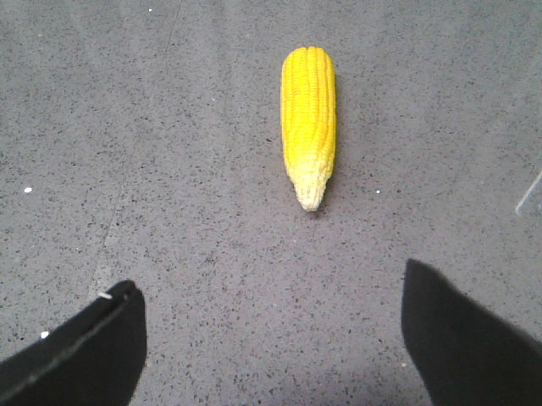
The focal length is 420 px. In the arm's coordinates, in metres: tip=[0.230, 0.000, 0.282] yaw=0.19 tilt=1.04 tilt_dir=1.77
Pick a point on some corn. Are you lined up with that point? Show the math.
Corn: at (310, 117)
Where the gripper would land if lowered vertically: below the picture
Error right in the picture ≈ 0.028 m
Error up in the picture ≈ 0.217 m
Picture right, in the arm's axes = (cos(yaw), sin(yaw)) = (cos(0.19), sin(0.19)) = (0.982, 0.189)
Picture up, in the arm's axes = (-sin(yaw), cos(yaw)) = (-0.189, 0.982)
Move = error right * picture right + error up * picture up = 0.028 * (0.982, 0.189) + 0.217 * (-0.189, 0.982) = (-0.014, 0.218) m
Goal = tip + move = (0.230, 0.000) + (-0.014, 0.218) = (0.216, 0.218) m
Length of the move = sqrt((-0.014)^2 + 0.218^2) = 0.218 m
Lined up (within 0.02 m)? 0.218 >= 0.02, so no
